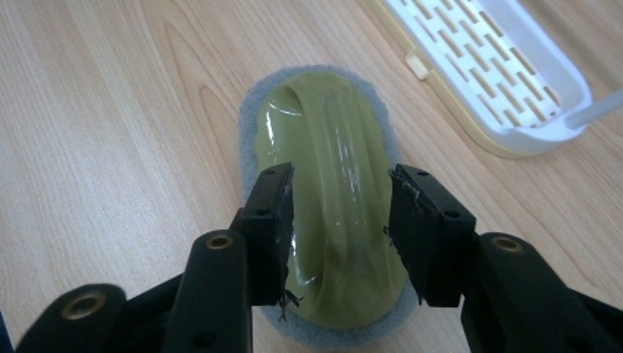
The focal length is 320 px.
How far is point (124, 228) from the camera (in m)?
0.15
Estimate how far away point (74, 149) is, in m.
0.16
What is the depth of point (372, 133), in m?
0.14
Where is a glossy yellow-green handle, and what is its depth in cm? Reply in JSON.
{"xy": [319, 130], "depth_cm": 13.2}
